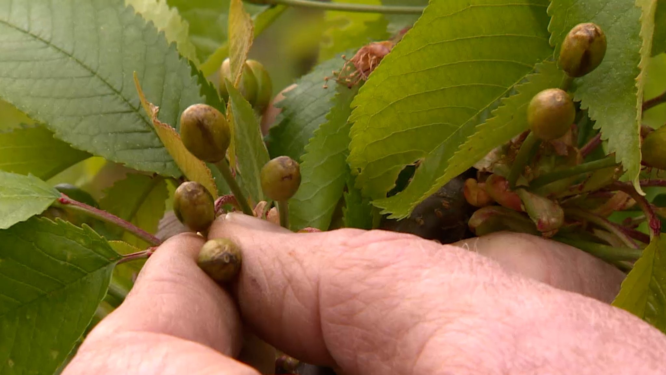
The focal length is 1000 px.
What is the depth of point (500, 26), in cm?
19.8
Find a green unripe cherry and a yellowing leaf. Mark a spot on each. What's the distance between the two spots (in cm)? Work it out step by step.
Green unripe cherry: at (205, 132), depth ≈ 18.1 cm
Yellowing leaf: at (178, 146), depth ≈ 19.8 cm
Gap across the image ≈ 0.8 cm
Depth gap = 19.8 − 18.1 = 1.7 cm
Distance = √(gap across the image² + depth gap²) = √(0.8² + 1.7²) = 1.9 cm
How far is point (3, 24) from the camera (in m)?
0.227
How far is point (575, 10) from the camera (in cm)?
19.1
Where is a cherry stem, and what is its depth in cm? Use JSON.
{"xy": [106, 218], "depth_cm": 21.1}
